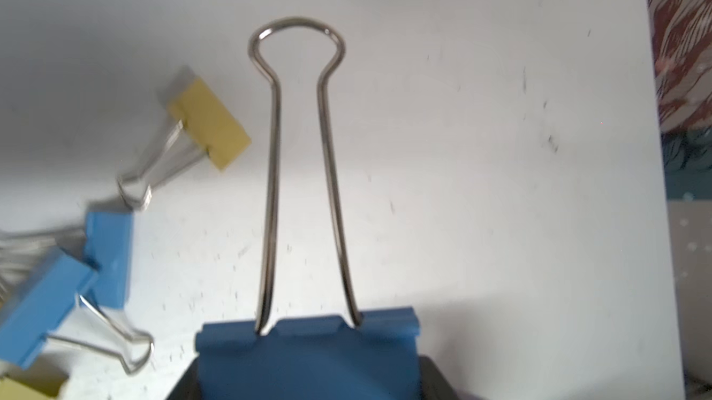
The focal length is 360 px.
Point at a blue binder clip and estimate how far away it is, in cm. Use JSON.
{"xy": [311, 392], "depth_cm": 8.0}
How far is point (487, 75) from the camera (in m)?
0.339
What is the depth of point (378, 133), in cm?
29.2
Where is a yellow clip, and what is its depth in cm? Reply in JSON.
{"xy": [197, 109], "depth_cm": 22.6}
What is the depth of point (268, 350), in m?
0.083
